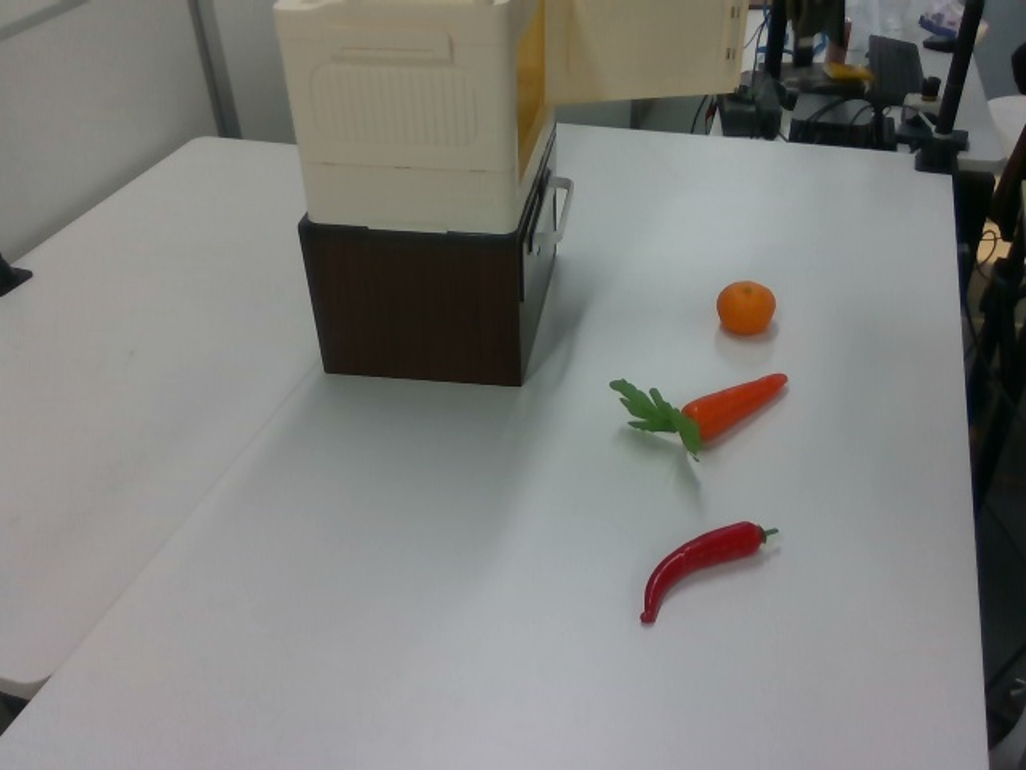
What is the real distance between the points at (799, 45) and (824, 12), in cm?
6.6
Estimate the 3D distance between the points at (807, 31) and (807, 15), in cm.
3.2
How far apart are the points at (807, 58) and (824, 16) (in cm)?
6.6
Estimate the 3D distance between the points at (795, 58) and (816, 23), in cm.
5.2
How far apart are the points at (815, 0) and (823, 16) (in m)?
0.028
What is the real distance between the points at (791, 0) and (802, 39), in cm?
4.4
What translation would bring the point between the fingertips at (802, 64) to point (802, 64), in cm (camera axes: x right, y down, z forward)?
-0.2, 0.2, -0.7
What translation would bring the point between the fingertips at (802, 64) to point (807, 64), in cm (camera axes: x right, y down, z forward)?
0.3, 0.2, -0.7
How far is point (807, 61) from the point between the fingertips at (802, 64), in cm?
1.5
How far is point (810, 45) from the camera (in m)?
1.102
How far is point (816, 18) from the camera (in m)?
1.053
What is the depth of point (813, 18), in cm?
105.2
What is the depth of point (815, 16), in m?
1.050
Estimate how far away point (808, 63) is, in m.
1.116
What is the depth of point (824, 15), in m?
1.048
